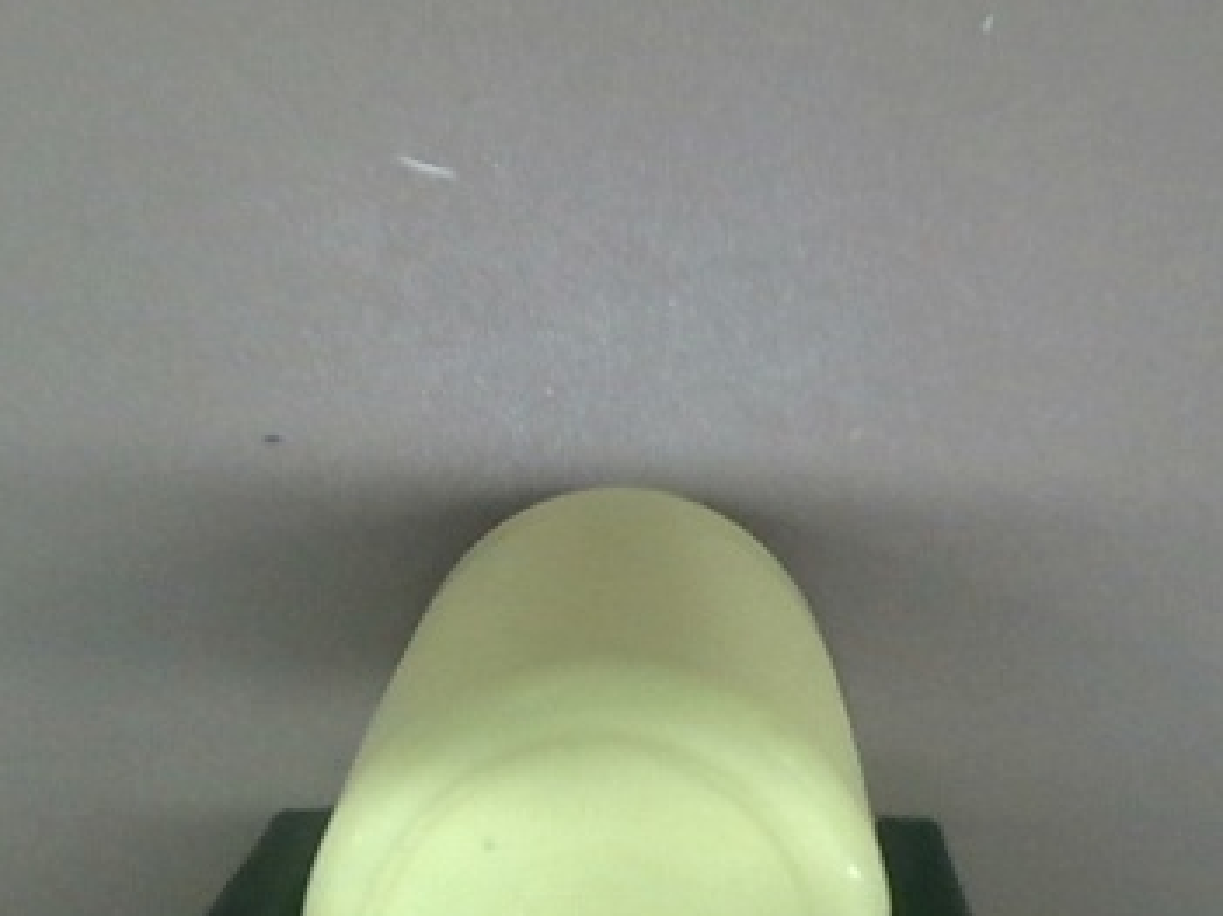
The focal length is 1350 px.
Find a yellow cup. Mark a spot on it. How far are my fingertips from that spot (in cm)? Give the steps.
Where the fingertips would meet: at (616, 886), depth ≈ 16.4 cm
Yellow cup: at (601, 903), depth ≈ 11.8 cm
Ahead = object depth - fingertip depth = 11.8 - 16.4 = -4.6 cm
Right of the fingertips ≈ 0.2 cm
Down from the fingertips ≈ -1.5 cm
Distance = √(ahead² + right² + down²) = √((-4.6)² + 0.2² + (-1.5)²) = 4.8 cm
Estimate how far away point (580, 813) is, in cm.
11.8
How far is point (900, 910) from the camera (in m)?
0.13
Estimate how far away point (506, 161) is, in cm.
21.4
